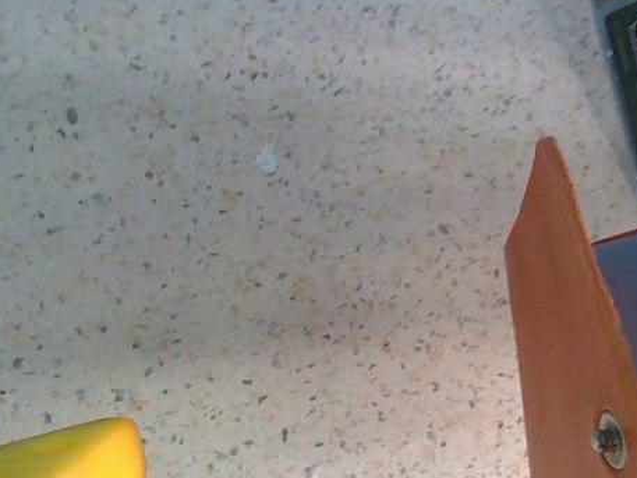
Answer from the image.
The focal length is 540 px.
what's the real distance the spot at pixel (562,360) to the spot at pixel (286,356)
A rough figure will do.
Roughly 11 cm
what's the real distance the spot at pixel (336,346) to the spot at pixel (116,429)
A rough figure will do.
Roughly 11 cm
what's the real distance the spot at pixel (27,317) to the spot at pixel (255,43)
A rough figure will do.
Roughly 12 cm
